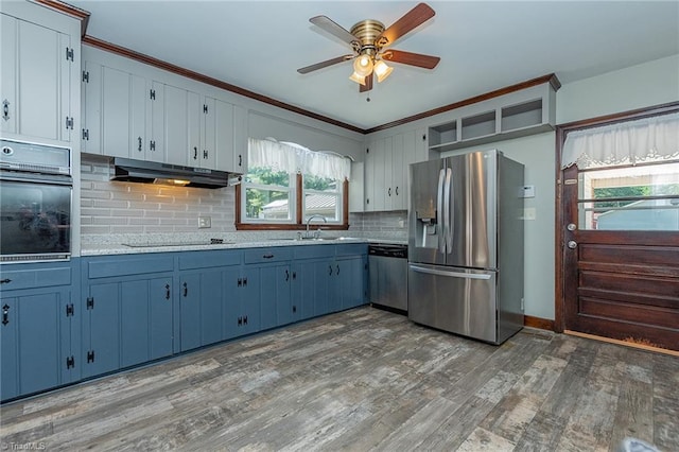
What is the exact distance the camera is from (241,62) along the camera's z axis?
2953mm

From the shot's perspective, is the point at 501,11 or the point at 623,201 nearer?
the point at 501,11

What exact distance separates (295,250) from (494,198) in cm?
207

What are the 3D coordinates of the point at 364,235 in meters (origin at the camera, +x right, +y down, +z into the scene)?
(0.40, 0.14, 5.26)

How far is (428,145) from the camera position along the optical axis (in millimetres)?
4258

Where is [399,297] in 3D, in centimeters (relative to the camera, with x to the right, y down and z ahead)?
(74, 89, 411)

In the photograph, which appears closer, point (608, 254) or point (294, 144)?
point (608, 254)

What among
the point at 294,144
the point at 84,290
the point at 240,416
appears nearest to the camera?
the point at 240,416

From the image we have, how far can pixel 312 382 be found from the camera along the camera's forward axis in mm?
2371

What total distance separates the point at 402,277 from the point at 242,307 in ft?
6.41

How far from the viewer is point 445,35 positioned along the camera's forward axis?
2521mm

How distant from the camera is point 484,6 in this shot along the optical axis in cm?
219

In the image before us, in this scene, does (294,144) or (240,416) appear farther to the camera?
(294,144)

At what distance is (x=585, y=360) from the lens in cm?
277

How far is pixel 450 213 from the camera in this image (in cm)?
335

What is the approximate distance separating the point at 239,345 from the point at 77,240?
1.55 m

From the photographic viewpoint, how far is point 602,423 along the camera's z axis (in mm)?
1891

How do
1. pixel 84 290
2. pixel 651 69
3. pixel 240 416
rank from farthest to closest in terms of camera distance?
pixel 651 69 > pixel 84 290 > pixel 240 416

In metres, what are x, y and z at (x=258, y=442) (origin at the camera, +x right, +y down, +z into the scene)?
(-0.42, 1.13, 1.72)

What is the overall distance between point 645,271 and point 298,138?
383 cm

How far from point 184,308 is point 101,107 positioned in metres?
1.76

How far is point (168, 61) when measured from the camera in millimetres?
2938

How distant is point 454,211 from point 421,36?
162cm
